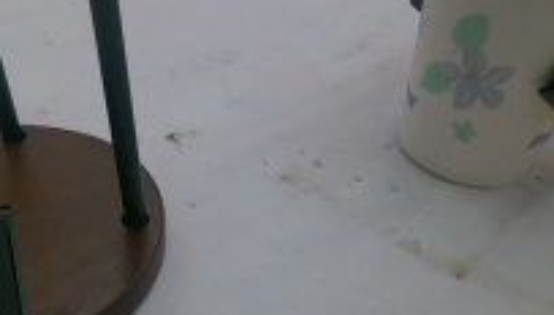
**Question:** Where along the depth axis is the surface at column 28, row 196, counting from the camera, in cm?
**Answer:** 17.9 centimetres, roughly.

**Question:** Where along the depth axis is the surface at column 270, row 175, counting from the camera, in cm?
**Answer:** 21.9 centimetres, roughly.

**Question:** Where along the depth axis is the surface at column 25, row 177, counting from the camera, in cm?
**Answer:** 18.6 centimetres, roughly.

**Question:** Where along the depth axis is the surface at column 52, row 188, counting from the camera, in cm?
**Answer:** 18.3 centimetres, roughly.

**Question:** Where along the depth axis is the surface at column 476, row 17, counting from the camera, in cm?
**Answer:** 19.0 centimetres, roughly.

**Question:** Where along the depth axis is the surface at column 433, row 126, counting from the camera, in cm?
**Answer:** 22.0 centimetres, roughly.

